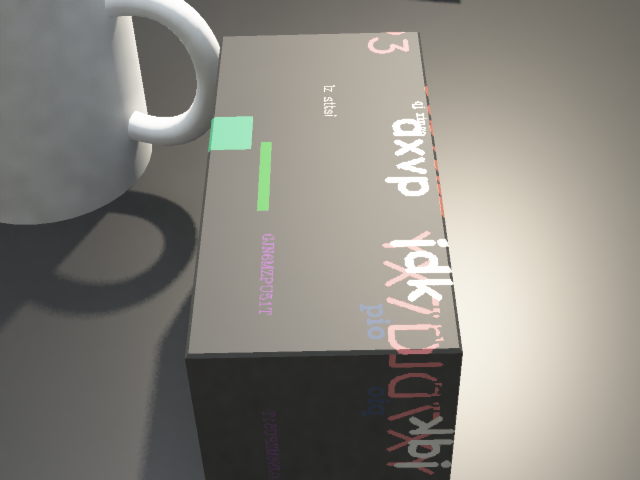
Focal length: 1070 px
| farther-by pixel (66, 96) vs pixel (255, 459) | 0.085 metres. |
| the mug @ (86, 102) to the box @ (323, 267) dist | 0.136 metres. |
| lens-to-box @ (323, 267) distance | 0.253 metres. |
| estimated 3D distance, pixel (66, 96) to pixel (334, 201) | 0.120 metres. |
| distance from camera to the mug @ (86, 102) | 0.352 metres. |
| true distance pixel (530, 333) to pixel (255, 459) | 0.111 metres. |
